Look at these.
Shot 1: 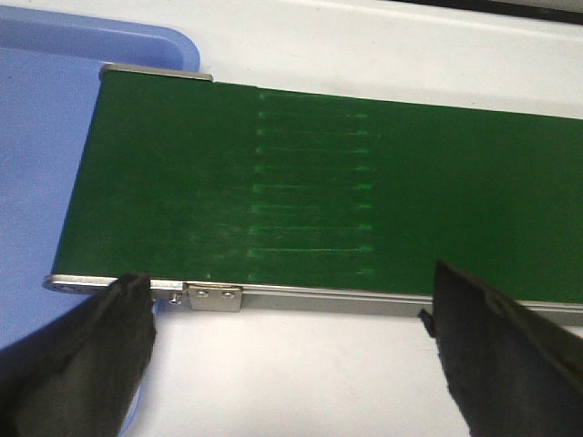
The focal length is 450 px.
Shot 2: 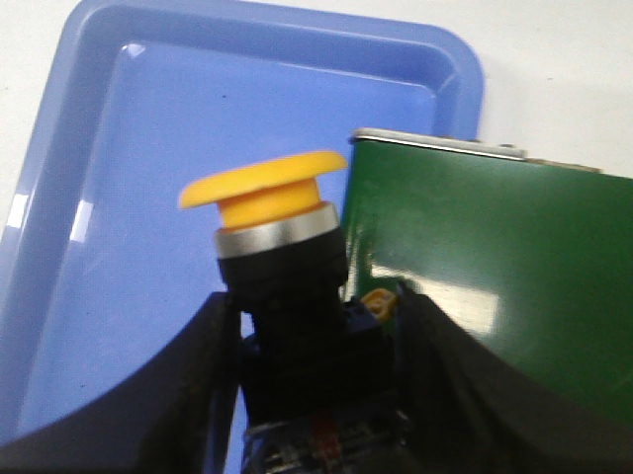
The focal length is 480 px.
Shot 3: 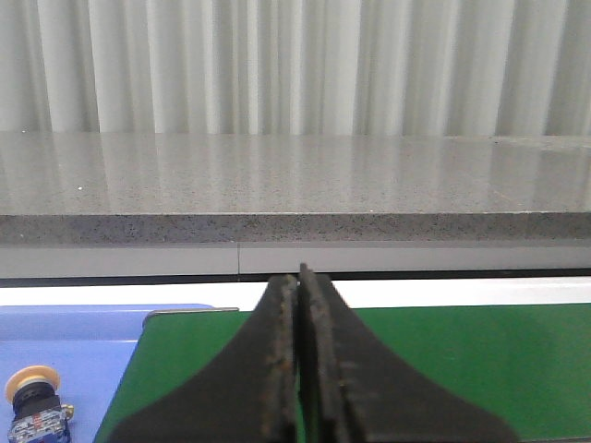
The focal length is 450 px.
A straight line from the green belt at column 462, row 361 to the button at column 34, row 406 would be 31.9 centimeters long.
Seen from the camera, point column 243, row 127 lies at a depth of 116.0 centimeters.
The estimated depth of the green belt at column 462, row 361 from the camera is 33.4 centimeters.
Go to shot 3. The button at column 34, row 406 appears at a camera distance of 34.0 centimeters.
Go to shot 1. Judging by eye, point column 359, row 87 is 42.9 centimeters from the camera.
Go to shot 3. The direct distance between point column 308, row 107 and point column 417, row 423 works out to 107.9 centimeters.
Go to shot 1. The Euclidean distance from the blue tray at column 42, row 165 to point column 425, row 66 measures 36.0 centimeters.
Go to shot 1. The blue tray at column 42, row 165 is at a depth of 35.3 centimeters.
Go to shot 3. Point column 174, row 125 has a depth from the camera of 114.7 centimeters.
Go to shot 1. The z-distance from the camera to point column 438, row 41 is 46.4 centimeters.
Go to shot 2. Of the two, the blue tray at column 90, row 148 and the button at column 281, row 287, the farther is the blue tray.
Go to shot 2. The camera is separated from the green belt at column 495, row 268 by 21.6 centimeters.
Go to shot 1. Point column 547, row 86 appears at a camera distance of 45.7 centimeters.
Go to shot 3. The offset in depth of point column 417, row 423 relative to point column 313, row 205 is -54.3 centimeters.
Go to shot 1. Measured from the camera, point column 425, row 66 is 45.0 centimeters away.
